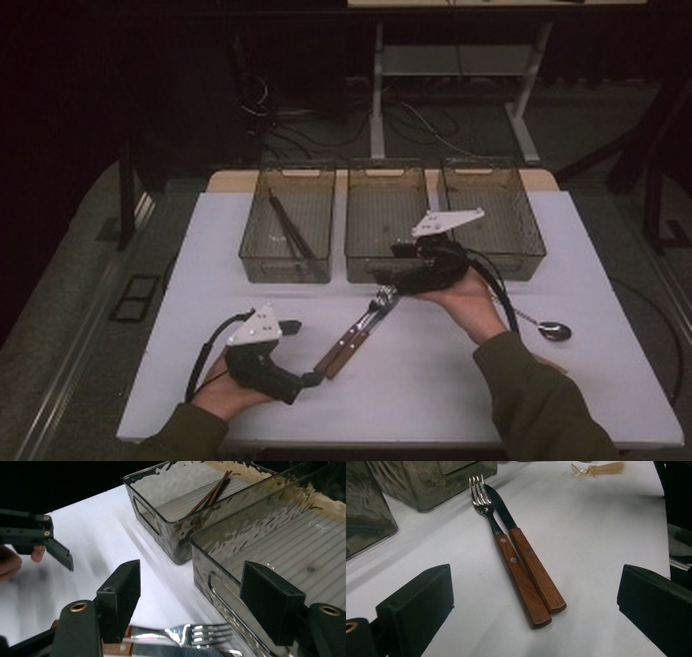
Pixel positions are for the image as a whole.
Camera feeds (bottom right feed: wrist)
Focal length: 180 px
Q: camera to the fork at 509,556 distance pls
Tell me briefly.
A: About 16 centimeters from the camera.
Q: which is deeper the pale-handled utensil at 603,468 or point 661,587
Tell me briefly.
A: the pale-handled utensil at 603,468
Q: Tell me how far into the scene point 492,567 sits, measured from the camera. Tell me briefly.
A: 17 centimeters.
Q: depth of point 431,506
Tell me briefly.
A: Approximately 20 centimeters.
Q: Is point 587,484 more than 20 centimeters from where the picture was taken?
A: yes
Q: Which is further into the scene, point 413,552 or point 459,632? Tell me briefly.
A: Point 413,552, it's more distant.
Q: I'd like to know the distance between point 587,484 and the pale-handled utensil at 603,468. Tell me briefly.
A: The distance is about 8 centimeters.
